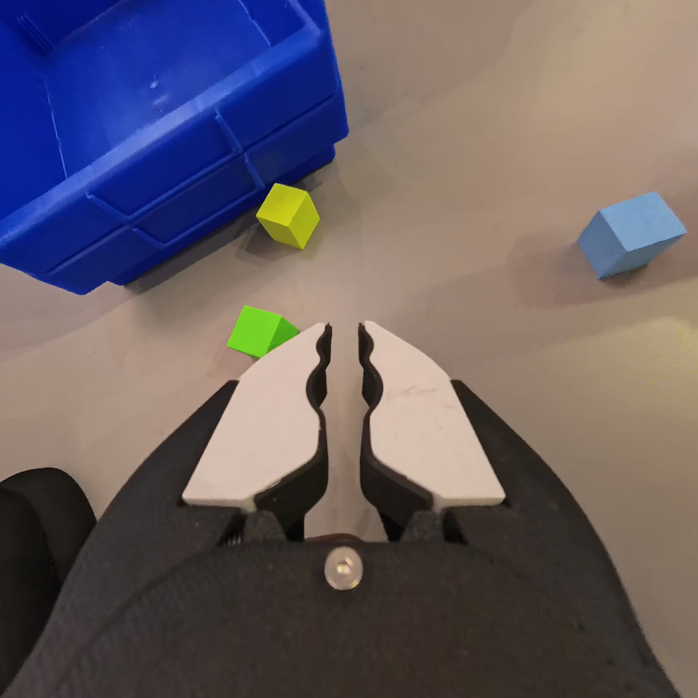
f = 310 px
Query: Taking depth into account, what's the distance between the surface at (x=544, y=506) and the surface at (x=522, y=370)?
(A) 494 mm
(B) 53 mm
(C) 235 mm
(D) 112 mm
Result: D
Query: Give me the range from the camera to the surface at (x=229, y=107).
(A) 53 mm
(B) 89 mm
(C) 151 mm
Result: C
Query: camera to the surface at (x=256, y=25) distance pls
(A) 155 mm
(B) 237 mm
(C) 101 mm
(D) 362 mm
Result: B
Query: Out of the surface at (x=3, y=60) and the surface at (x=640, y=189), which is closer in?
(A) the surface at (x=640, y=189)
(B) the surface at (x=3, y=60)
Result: A
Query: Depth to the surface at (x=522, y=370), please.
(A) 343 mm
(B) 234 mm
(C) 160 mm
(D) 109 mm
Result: C
